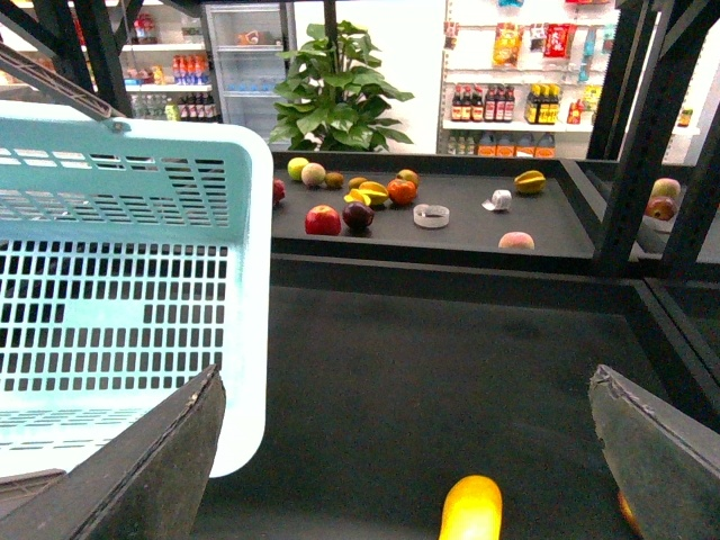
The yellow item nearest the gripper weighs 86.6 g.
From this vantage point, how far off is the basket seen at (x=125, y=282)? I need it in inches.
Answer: 19.9
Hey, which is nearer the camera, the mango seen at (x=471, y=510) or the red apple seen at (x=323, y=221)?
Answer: mango
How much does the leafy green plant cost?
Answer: Can't tell from the photo
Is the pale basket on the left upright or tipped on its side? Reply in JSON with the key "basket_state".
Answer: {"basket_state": "tipped on its side"}
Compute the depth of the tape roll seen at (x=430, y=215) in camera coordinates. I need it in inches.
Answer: 47.6
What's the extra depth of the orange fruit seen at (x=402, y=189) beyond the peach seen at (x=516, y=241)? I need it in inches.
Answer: 11.7
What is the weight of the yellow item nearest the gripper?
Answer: 86.6 g
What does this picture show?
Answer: A gripper's view of a store-like scene, with a pale teal basket at the left, a yellow item on a dark surface, scattered fruit further back, and a leafy plant and stocked shelves behind.
